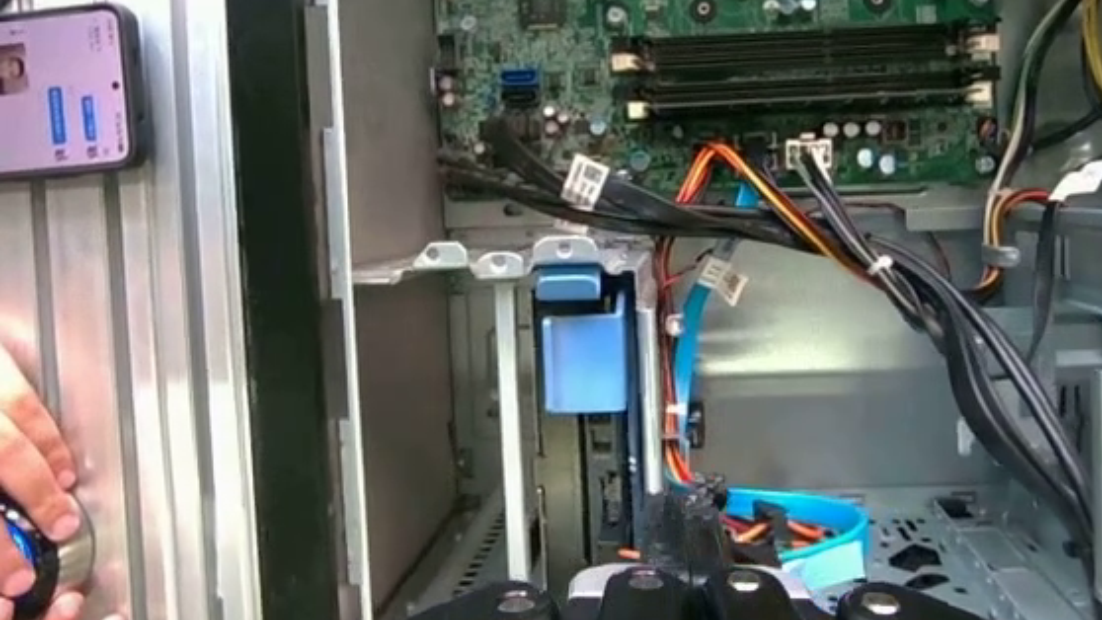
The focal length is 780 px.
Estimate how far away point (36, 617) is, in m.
0.37
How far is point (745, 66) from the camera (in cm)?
33.7
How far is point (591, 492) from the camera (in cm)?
21.7
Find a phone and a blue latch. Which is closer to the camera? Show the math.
Phone: at (72, 91), depth ≈ 37.1 cm
Blue latch: at (585, 348), depth ≈ 21.2 cm
Comparison: 21.2 < 37.1
Closer: blue latch
